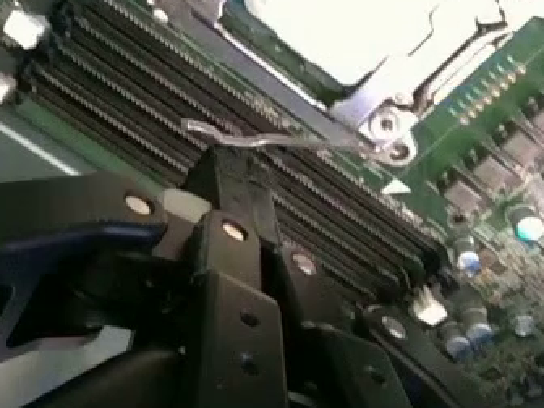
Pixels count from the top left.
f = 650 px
**Work out how far the point at 259,120 is from the camera's viewpoint.
(1) 90 mm
(2) 190 mm**
2

**Work out how far the point at 400,93 is from the camera's viewpoint.
(1) 182 mm
(2) 98 mm**
1

**Work out how far the point at 49,245 is from the camera's viewpoint.
(1) 53 mm
(2) 150 mm
(3) 90 mm**
3

**Work out how far the point at 334,211 is from the camera's viewpoint.
(1) 378 mm
(2) 205 mm**
2

**Work out how far the point at 21,211 is from the camera's viewpoint.
(1) 90 mm
(2) 58 mm
(3) 23 mm
(4) 37 mm**
1

